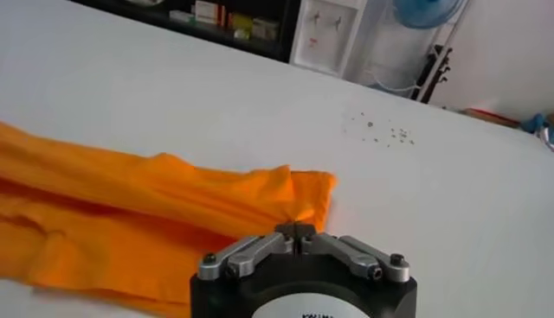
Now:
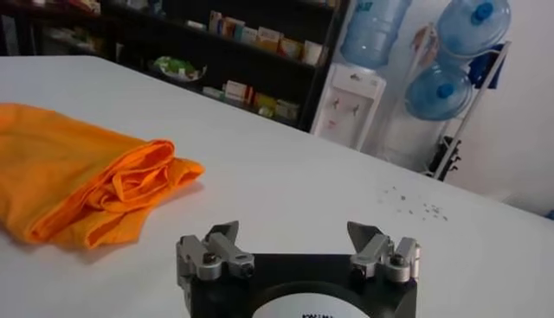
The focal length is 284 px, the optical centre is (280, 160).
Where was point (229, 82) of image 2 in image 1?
[198, 2]
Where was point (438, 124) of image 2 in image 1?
[428, 32]
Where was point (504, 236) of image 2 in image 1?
[470, 155]
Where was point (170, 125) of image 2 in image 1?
[114, 68]
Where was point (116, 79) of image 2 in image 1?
[46, 15]
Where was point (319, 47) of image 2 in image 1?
out of view
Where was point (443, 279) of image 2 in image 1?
[398, 207]
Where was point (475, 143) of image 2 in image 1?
[467, 49]
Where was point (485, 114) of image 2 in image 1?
[480, 15]
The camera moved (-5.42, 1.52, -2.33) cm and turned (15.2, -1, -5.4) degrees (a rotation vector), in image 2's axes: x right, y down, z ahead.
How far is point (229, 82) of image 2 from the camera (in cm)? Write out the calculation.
In image 1: (198, 2)
Lens distortion: small
Without the rotation = (198, 2) rotated by (-15.2, 1, 5.4) degrees = (222, 84)
Shift in x = 222 − 229 = -7 px, too small to triangulate
Estimated depth ≈ 192.9 cm
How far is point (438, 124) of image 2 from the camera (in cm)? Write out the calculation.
In image 1: (428, 32)
Lens distortion: small
Without the rotation = (428, 32) rotated by (-15.2, 1, 5.4) degrees = (431, 127)
Shift in x = 431 − 438 = -7 px, too small to triangulate
Estimated depth ≈ 173.6 cm
